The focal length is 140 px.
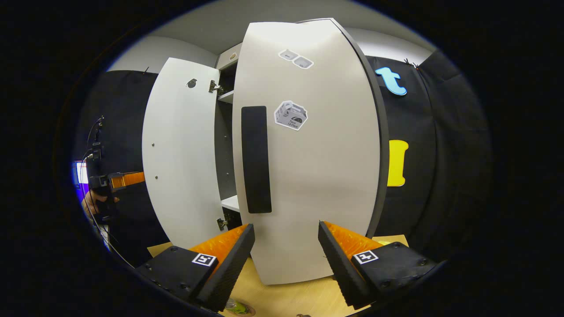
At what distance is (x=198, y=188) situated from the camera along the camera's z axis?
396 mm

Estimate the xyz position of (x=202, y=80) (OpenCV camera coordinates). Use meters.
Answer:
(-0.291, -0.333, 0.361)

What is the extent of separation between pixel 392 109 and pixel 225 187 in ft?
3.363

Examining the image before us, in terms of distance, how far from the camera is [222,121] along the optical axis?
484 mm

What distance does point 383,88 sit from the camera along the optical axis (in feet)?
2.002

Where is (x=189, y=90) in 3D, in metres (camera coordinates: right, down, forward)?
(-0.309, -0.267, 0.328)

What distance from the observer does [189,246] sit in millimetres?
329

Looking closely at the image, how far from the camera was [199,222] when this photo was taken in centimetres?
38.7

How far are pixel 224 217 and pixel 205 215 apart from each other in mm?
90

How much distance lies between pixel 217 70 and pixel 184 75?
16.0 cm

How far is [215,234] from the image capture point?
1.438ft

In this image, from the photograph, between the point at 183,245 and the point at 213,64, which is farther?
the point at 213,64

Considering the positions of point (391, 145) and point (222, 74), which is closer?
point (222, 74)

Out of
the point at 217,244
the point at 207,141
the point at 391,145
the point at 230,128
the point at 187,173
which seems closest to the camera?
the point at 217,244

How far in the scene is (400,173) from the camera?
633 mm

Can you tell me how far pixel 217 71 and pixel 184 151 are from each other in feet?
1.247

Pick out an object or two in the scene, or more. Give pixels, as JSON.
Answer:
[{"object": "cabinet doors", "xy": [308, 176]}, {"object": "matt black handle", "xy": [255, 159]}]

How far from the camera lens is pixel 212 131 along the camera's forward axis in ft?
1.446
